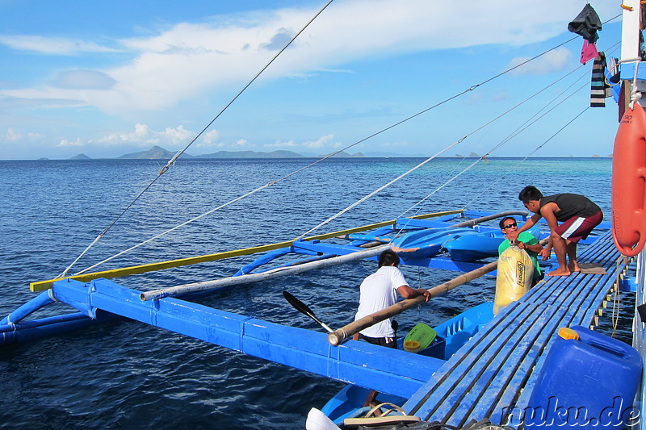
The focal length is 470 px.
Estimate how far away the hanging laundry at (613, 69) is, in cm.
609.4
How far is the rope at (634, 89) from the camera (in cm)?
297.7
